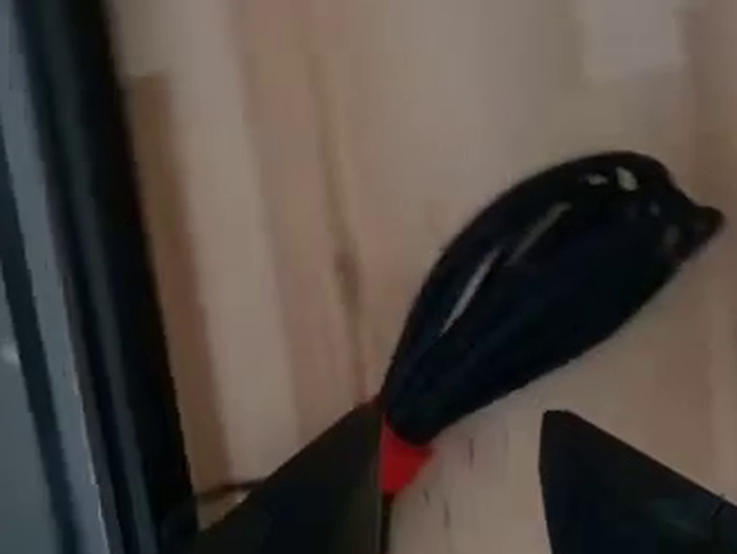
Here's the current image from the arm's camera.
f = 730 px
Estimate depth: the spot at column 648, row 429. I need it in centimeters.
16.5 centimeters.
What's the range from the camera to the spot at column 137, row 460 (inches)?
It's 8.3 inches away.
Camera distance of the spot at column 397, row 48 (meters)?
0.181 meters.
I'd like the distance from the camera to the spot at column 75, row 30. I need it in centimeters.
It's 21.0 centimeters away.
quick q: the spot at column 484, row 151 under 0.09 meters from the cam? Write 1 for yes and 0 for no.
0
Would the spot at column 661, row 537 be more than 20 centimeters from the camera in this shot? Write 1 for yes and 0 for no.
0
